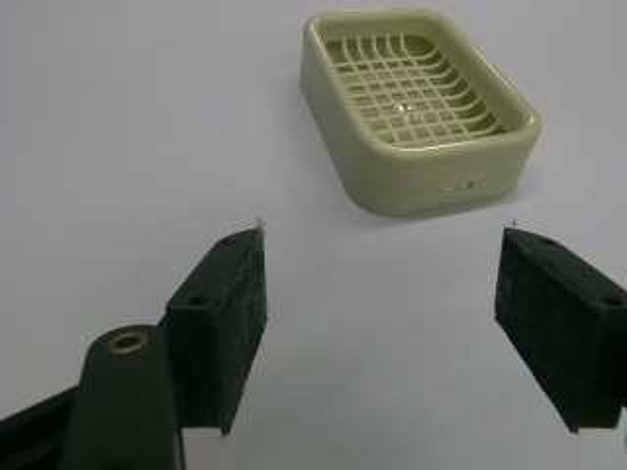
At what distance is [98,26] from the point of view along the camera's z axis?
0.922ft

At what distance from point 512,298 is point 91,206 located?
0.170 meters

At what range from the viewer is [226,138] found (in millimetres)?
216

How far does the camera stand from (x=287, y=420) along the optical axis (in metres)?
0.135

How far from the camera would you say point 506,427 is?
133 mm

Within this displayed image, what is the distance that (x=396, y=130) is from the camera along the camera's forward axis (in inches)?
7.71

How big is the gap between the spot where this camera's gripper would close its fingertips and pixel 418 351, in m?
0.054

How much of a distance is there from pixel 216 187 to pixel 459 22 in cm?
22.8

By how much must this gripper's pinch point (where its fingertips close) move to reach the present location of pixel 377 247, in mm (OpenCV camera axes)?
(11, -2, 64)

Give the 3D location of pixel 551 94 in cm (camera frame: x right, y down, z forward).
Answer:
(14.5, -8.5, 24.9)

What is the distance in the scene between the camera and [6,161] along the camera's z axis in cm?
20.3

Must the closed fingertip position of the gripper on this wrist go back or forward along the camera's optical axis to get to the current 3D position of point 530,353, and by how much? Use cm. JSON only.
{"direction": "back", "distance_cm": 2.6}

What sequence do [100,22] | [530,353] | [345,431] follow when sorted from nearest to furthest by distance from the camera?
[530,353] < [345,431] < [100,22]

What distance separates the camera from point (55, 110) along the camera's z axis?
226 mm

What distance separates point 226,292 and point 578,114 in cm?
24.9

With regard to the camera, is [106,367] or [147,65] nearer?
[106,367]

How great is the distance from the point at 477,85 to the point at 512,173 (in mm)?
52

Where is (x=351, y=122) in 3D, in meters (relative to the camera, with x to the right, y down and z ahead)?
(0.016, -0.047, 0.178)

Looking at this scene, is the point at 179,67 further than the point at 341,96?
Yes

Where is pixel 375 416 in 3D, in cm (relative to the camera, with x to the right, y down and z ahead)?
(2.0, 5.8, 13.6)

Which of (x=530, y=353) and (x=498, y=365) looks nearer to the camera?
(x=530, y=353)

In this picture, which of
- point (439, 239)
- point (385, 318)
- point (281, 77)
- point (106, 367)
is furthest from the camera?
point (281, 77)

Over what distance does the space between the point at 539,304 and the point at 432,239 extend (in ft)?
0.324

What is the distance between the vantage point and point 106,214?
0.184 m

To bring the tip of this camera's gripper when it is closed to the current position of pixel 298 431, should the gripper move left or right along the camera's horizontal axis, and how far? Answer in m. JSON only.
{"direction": "left", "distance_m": 0.020}

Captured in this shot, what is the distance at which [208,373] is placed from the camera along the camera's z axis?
0.236 feet

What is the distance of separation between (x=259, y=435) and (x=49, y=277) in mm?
100
